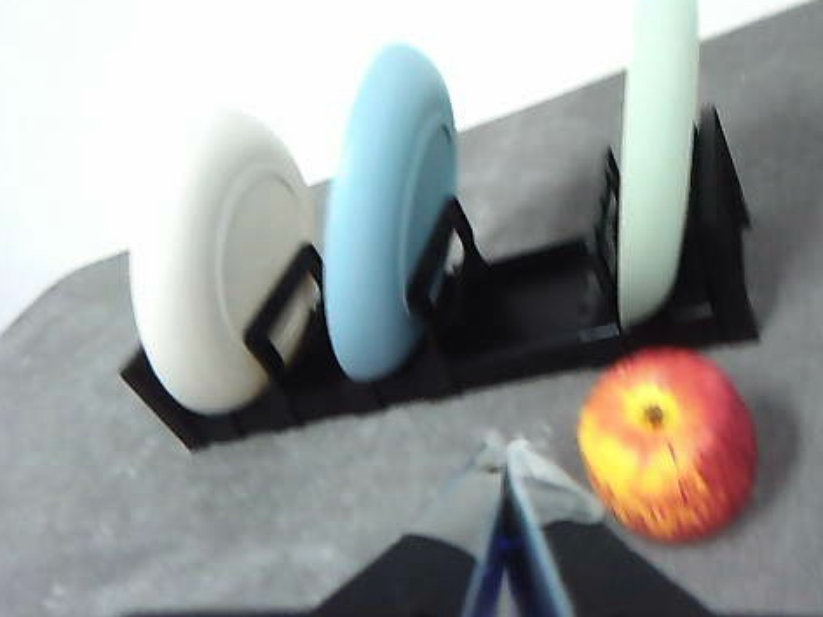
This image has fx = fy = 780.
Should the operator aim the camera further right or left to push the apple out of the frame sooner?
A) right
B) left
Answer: B
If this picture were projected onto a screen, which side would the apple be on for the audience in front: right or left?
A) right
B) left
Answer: A
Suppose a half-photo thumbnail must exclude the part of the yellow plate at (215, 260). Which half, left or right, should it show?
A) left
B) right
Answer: B
